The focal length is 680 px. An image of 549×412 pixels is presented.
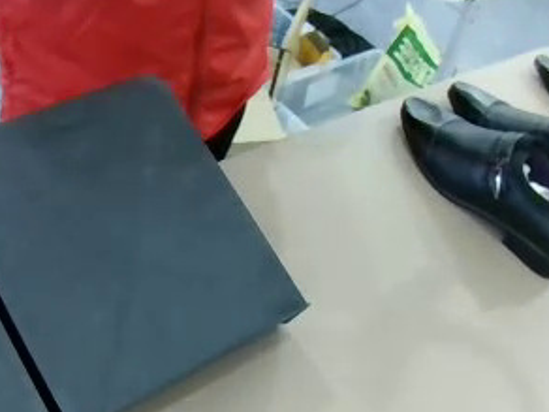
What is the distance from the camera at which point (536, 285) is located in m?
0.700

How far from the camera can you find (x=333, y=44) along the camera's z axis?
90.86 inches

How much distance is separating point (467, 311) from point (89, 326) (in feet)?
1.226

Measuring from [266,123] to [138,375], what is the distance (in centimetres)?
138.5

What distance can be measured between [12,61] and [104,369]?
39.7 cm

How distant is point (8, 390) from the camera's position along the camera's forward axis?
42.9 cm

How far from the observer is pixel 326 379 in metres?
0.572

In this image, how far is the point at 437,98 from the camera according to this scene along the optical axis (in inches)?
34.49

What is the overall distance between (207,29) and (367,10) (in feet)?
6.878

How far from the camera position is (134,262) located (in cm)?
50.8

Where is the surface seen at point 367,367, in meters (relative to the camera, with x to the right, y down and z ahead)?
(0.084, 0.141, 0.589)

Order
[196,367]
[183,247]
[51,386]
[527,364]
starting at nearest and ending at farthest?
[51,386] → [196,367] → [183,247] → [527,364]

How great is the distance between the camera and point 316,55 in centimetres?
217.2

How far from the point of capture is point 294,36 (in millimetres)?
1898

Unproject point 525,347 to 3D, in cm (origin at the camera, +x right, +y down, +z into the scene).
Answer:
(25.3, 13.4, 64.2)

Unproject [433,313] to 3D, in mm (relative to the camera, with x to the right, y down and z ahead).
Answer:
(155, 101, 645)

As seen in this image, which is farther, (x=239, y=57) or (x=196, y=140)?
(x=239, y=57)

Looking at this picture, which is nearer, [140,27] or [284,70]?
[140,27]

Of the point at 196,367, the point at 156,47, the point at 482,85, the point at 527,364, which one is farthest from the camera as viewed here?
the point at 482,85

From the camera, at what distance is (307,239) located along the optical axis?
670mm

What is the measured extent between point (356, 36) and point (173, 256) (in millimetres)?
1964

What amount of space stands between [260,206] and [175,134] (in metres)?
0.144

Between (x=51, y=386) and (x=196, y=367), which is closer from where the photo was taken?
(x=51, y=386)
